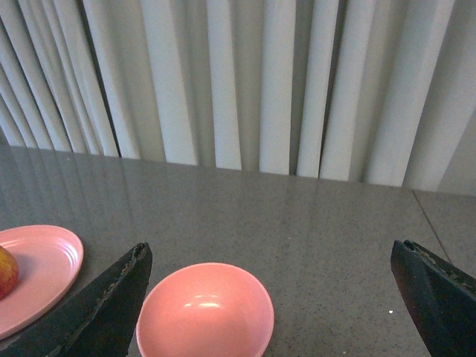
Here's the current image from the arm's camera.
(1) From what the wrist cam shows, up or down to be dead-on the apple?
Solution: down
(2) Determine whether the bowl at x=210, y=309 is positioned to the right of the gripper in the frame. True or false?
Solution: False.
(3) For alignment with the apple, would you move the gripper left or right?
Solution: left
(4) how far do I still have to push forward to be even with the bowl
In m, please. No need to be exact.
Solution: 0.16
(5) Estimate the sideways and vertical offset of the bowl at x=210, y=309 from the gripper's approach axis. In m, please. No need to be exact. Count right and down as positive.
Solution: [-0.04, 0.25]
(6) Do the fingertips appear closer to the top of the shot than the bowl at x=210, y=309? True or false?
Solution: True.
